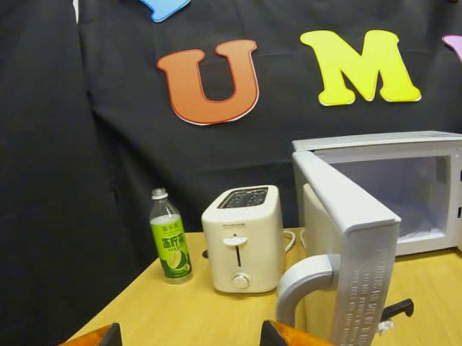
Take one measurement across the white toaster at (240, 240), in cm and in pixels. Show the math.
True size: about 12.2 cm
Edges: (207, 244), (283, 236)
Size in the image = sqrt((283 - 207)^2 + (244 - 236)^2) = 76 px
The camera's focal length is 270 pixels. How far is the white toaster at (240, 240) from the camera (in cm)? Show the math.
Depth = focal length * true size / size in the image = 270 * 12.2 / 76 = 43.3 cm
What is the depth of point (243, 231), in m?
0.404
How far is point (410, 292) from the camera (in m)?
0.316
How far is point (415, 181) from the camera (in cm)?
45.3
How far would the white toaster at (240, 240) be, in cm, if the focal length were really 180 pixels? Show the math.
Depth = focal length * true size / size in the image = 180 * 12.2 / 76 = 28.9 cm
